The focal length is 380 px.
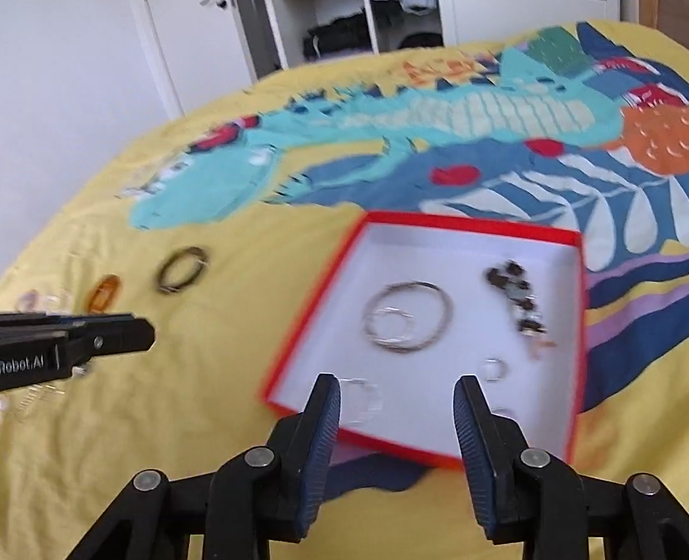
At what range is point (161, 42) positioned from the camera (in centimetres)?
188.0

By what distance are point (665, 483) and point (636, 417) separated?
0.052 m

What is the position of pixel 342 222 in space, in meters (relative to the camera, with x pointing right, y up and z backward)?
(-0.002, 0.064, -0.421)

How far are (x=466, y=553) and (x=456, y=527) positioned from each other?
0.060ft

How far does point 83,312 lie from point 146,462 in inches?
12.33

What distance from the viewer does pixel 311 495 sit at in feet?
0.248

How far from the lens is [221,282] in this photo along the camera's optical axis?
412 mm

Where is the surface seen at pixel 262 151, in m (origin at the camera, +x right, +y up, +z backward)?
(-0.157, 0.235, -0.667)

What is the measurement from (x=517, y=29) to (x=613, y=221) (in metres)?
1.273

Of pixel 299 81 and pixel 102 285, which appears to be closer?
pixel 102 285

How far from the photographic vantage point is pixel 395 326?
0.307 metres

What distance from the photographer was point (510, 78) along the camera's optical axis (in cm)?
69.9

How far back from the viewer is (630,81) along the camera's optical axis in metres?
0.466

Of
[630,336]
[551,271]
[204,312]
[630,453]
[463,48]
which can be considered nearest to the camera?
[630,453]

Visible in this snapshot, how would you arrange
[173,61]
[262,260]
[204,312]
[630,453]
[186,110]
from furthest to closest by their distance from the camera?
1. [186,110]
2. [173,61]
3. [262,260]
4. [204,312]
5. [630,453]

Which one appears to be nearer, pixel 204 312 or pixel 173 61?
pixel 204 312

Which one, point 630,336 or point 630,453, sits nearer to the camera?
point 630,453

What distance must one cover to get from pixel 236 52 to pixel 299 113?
1276 millimetres

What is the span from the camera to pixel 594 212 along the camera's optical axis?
331 mm

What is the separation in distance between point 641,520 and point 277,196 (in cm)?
52.2

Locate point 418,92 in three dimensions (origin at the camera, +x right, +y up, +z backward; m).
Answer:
(0.142, 0.390, -0.711)

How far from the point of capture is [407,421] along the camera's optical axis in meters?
0.247

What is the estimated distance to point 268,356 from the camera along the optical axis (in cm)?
31.8
